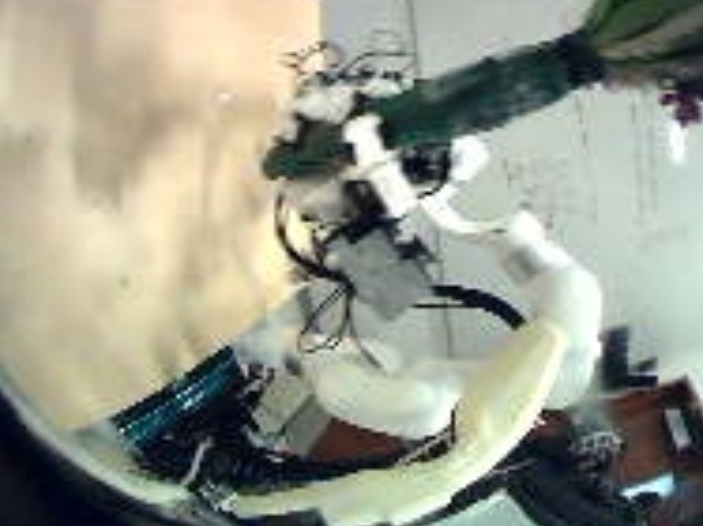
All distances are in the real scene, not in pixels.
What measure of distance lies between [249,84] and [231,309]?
436 mm

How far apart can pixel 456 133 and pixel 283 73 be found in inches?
23.14

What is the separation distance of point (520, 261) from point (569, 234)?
736 mm

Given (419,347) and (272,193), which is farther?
(419,347)

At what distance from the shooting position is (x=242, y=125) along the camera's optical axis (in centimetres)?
51.1

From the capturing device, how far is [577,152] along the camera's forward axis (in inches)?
29.07

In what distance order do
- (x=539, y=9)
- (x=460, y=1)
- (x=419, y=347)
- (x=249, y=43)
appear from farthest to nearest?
(x=419, y=347) → (x=460, y=1) → (x=539, y=9) → (x=249, y=43)

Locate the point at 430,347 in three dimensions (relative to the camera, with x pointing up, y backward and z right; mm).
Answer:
(-447, -1514, 363)

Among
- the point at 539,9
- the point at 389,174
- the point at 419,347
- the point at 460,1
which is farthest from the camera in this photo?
the point at 419,347

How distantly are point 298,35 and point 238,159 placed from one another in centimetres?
36.9

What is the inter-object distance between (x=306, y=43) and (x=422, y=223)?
0.844 metres

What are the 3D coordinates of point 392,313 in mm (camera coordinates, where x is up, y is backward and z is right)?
(-37, -219, 28)

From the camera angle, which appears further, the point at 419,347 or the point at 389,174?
the point at 419,347

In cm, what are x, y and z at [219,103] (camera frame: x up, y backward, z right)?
(25.3, -45.4, -25.5)

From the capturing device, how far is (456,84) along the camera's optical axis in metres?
0.125

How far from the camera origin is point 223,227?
0.530 m

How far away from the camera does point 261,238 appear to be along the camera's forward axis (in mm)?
614

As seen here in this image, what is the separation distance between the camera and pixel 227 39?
41.6 cm

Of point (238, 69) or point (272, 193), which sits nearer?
point (238, 69)

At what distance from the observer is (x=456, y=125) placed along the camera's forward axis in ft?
0.457

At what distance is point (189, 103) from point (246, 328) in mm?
425

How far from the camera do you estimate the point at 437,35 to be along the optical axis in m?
0.800

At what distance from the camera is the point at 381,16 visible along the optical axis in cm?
86.4
